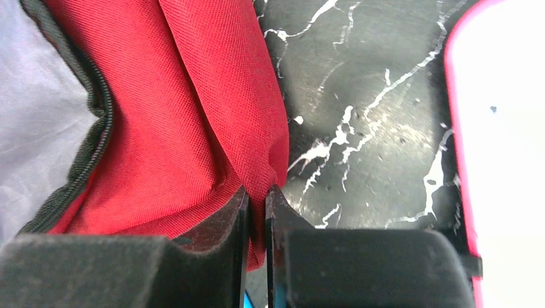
Query: In this picture, how far from the camera is the dark zipper seen at 96,128 in mm? Roughly is fine. Digits only.
Result: 171
Query: In this picture, how far from the camera is pixel 527,157 in mm? Roughly is fine. Digits only.
Result: 132
Query: In this picture, how far from the camera is pixel 421,154 in mm? Roughly is fine. Digits only.
Result: 181
Query: In this picture, how far from the camera is pixel 101,192 in mm? Roughly is fine. Digits only.
Result: 186
Query: In this picture, how far from the camera is pixel 159,36 in mm? Roughly is fine. Digits only.
Result: 154
